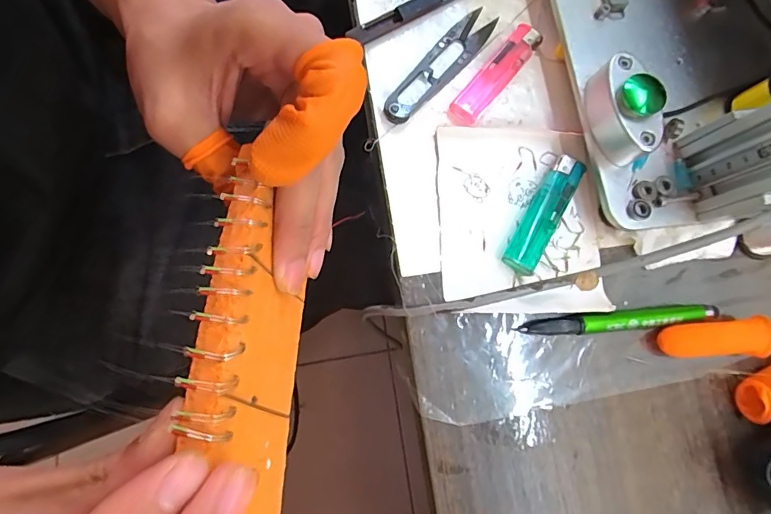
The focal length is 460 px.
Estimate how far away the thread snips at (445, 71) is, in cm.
29.0
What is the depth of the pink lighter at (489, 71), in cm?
29.3
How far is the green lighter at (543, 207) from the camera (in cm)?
27.3
